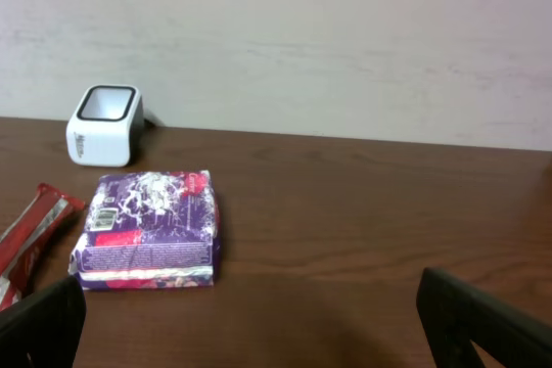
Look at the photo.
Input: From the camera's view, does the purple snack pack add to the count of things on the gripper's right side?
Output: No.
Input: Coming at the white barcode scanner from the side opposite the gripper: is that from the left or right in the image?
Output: Left.
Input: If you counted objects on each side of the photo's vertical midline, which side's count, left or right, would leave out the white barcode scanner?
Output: Right.
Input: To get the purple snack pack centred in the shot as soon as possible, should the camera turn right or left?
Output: Left.
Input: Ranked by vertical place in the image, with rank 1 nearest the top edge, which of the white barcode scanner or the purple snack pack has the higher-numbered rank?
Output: The purple snack pack.
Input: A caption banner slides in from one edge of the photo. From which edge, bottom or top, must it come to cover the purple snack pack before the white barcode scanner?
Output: Bottom.
